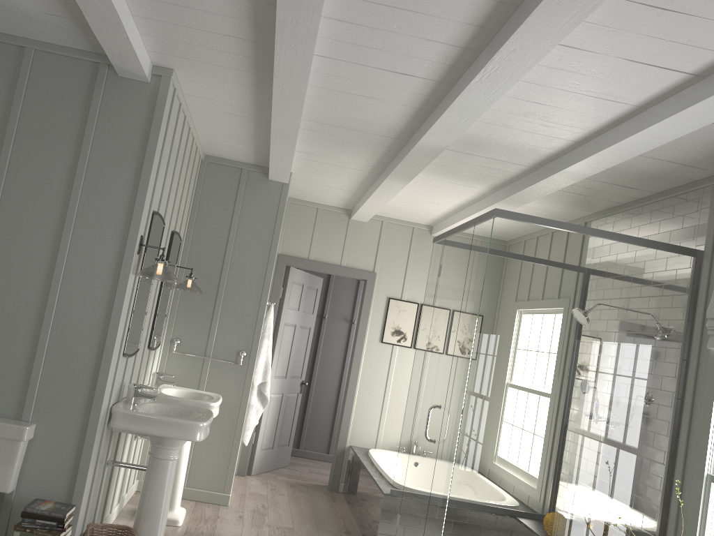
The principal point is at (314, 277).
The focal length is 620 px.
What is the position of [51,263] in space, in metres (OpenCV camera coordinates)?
(-1.39, -0.08, 3.27)

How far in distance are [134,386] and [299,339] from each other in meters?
3.09

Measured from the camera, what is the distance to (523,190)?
411cm

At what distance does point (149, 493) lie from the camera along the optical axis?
3567 mm

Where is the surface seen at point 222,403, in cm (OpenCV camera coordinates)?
(-75, 103, 503)

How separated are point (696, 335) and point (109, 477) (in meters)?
3.51

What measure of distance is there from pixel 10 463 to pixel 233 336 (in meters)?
2.22

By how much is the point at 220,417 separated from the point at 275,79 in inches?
116

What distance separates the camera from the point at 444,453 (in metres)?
3.47

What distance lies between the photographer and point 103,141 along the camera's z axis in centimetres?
334

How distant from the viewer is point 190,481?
195 inches

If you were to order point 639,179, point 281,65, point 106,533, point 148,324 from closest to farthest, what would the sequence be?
point 281,65 < point 106,533 < point 639,179 < point 148,324

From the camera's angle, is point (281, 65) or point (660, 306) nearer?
point (281, 65)

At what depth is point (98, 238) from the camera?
10.8 ft

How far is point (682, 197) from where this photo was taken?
12.2 feet

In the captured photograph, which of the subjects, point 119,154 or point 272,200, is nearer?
point 119,154

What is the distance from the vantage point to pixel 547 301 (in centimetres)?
339

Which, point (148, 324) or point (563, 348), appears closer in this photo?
point (563, 348)

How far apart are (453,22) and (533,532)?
260 centimetres

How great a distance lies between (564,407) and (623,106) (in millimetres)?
1587

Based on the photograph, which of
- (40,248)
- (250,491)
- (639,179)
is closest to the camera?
(40,248)

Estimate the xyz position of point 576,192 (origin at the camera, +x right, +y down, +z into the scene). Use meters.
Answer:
(1.81, -0.59, 4.25)

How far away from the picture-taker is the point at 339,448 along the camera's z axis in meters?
6.07
